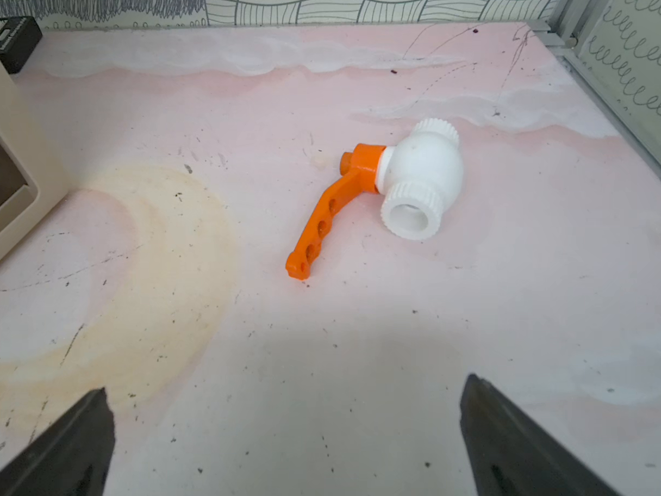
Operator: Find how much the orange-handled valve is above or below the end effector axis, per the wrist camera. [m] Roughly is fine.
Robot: up 0.01 m
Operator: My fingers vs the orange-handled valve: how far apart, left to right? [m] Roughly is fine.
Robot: right 0.04 m
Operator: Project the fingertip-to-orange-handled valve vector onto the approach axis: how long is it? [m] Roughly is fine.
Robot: approx. 0.14 m
